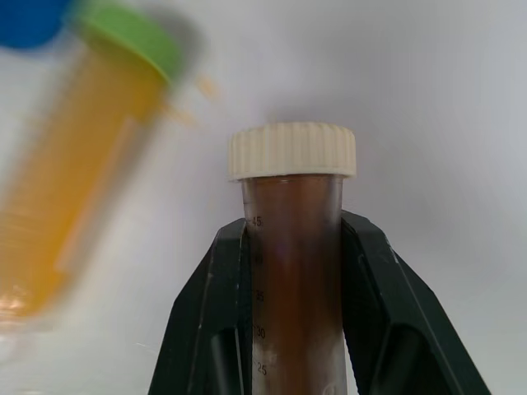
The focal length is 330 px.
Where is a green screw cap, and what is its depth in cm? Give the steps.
Position in the image: (121, 25)
Edges: (124, 47), (143, 15)
Apparent size = √((143 − 124)² + (47 − 15)²) = 37 px
Real size ≈ 1.3 cm
Depth = focal length × real size ÷ apparent size = 330 × 1.3 ÷ 37 = 11.6 cm
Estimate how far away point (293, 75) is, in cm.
13.6
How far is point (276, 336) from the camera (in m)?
0.079
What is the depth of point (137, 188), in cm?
12.9
